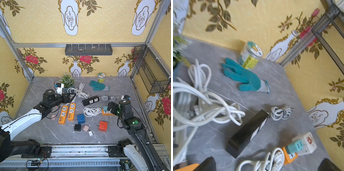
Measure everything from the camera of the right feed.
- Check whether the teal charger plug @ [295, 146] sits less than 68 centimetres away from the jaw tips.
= yes
